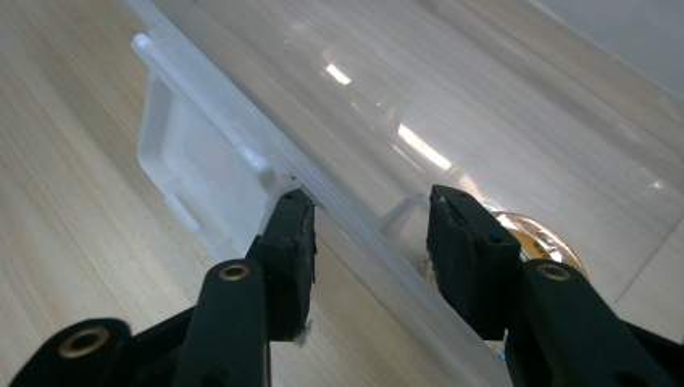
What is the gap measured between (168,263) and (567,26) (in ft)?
0.934

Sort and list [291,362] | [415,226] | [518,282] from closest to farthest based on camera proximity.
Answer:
[518,282]
[291,362]
[415,226]

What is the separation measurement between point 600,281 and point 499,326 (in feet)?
0.446

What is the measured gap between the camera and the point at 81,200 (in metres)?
0.193

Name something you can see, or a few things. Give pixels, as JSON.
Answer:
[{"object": "white latch", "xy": [200, 173]}]

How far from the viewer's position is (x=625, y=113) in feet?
0.680

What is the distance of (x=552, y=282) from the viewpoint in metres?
0.066

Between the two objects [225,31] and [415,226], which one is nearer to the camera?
[415,226]

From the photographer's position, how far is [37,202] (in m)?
0.193

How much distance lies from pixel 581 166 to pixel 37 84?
0.332m

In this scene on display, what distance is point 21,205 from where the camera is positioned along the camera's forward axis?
192mm

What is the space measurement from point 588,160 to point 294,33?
0.639 feet

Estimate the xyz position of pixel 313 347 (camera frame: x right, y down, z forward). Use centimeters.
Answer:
(-1.3, 7.3, 16.6)

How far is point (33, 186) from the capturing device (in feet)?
0.644

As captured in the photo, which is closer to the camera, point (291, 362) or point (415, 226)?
point (291, 362)

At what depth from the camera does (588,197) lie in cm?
19.0

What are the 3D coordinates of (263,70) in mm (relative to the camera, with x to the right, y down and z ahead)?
(-49, -78, 222)

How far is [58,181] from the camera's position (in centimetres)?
19.7
